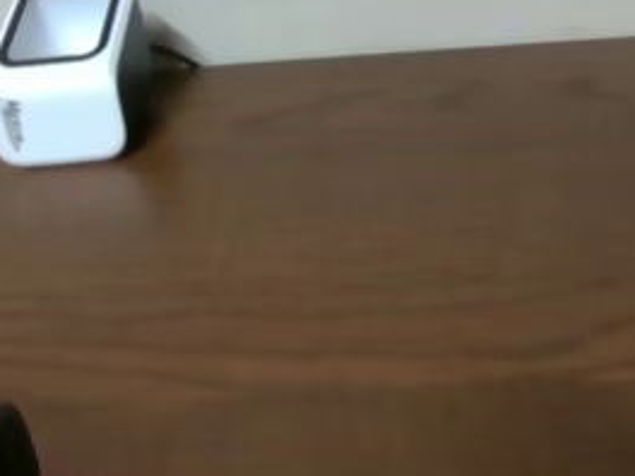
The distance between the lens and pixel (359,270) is 39 cm.
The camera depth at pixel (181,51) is 63 cm.
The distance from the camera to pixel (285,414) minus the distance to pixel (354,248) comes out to -8 cm.
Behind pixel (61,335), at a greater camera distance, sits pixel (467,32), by 20 cm.
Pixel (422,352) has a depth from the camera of 34 cm.
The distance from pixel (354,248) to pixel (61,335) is 15 cm.
